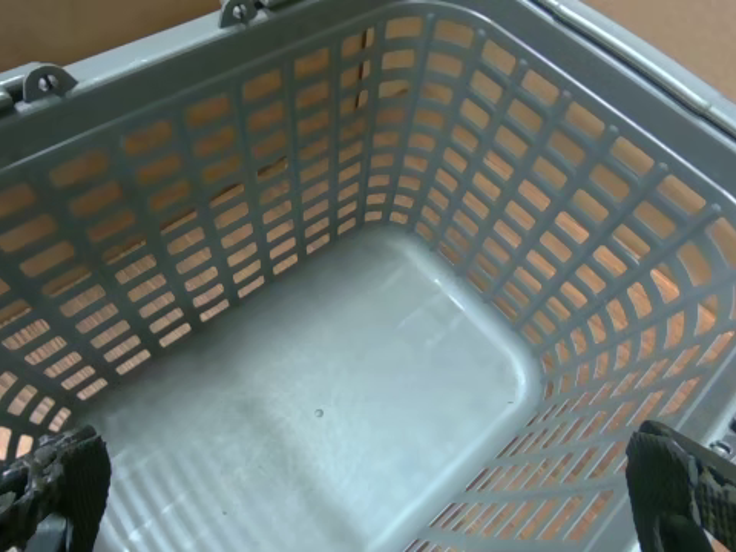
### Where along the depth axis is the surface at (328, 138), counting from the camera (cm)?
35.8 centimetres

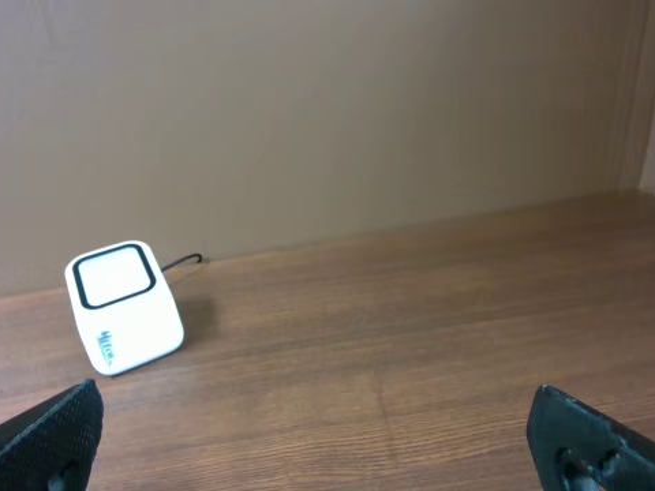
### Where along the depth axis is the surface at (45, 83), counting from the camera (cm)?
51.9 centimetres

